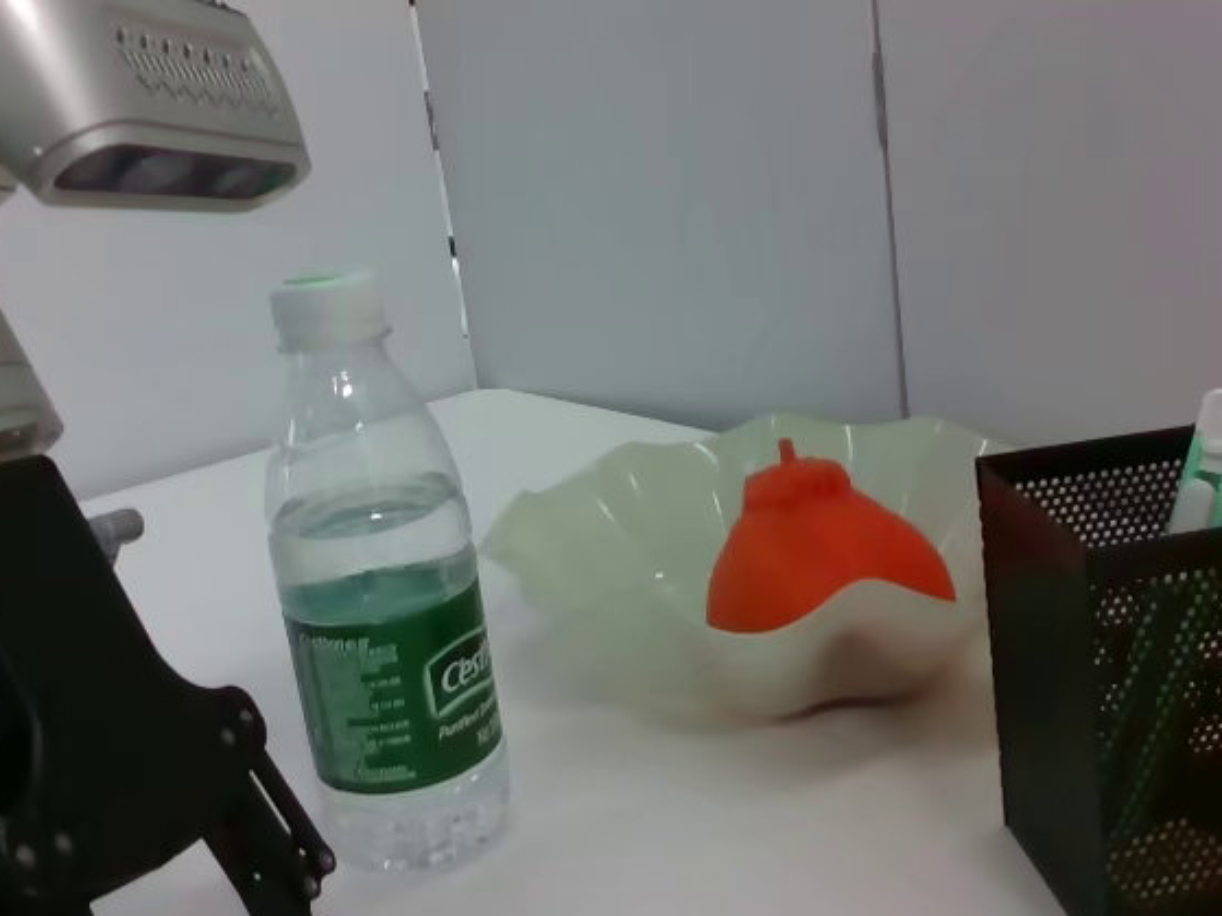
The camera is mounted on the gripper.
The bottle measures 58 mm across.
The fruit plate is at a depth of 560 mm.
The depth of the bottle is 379 mm.
